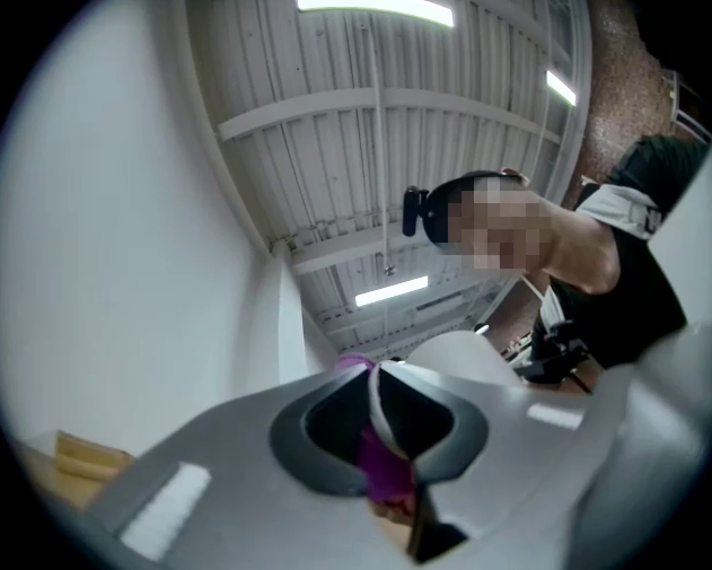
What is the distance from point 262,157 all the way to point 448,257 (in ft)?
11.160

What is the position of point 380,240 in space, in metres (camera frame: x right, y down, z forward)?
(0.308, -0.551, 2.060)

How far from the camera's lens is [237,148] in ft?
3.787

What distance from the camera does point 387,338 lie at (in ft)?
14.925

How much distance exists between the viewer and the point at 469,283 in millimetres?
3653

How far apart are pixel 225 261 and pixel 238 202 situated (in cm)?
56.5

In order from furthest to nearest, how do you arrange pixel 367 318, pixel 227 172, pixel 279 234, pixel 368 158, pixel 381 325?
pixel 381 325
pixel 367 318
pixel 279 234
pixel 368 158
pixel 227 172

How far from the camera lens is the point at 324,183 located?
1671 millimetres

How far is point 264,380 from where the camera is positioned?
3.059 feet

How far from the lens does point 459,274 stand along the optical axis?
3.711m

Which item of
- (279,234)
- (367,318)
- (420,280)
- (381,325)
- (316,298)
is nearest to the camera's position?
(279,234)

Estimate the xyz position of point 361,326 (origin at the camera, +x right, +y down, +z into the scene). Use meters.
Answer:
(0.135, 1.018, 4.056)

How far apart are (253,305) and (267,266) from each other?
497 mm

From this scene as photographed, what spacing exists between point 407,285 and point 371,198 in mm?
1298

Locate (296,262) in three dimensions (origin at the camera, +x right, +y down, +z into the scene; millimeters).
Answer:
(-730, -274, 2005)

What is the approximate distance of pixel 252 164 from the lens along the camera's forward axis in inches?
51.76

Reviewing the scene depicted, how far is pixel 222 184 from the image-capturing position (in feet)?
3.552

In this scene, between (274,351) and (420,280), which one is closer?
(274,351)

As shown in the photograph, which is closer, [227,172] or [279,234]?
[227,172]

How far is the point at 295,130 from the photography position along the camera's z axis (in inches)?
47.76

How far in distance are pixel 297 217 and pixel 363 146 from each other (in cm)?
107.9

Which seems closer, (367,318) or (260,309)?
(260,309)

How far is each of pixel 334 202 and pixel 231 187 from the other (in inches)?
42.89
